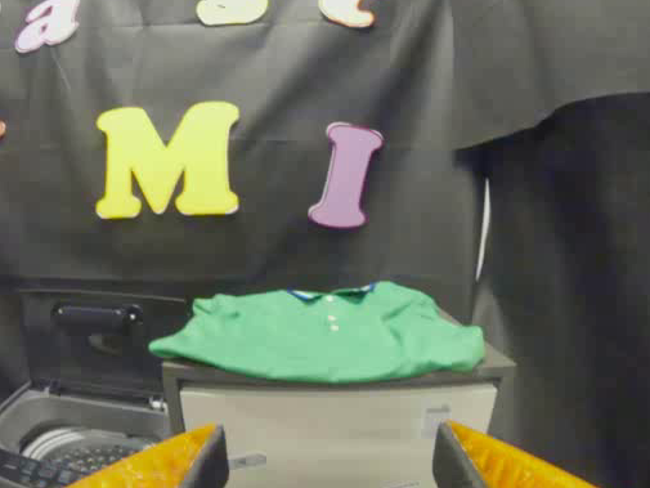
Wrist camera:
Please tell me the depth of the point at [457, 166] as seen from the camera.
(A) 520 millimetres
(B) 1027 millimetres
B
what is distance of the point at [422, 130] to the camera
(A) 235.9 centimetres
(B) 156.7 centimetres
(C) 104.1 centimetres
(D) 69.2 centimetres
C
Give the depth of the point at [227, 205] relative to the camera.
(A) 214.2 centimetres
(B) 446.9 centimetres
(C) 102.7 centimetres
C
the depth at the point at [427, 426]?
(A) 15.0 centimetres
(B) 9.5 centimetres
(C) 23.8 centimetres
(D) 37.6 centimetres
D
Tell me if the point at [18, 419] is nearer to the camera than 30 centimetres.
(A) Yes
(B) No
B
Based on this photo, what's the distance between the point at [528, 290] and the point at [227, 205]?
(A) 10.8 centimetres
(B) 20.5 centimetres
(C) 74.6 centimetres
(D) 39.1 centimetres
C
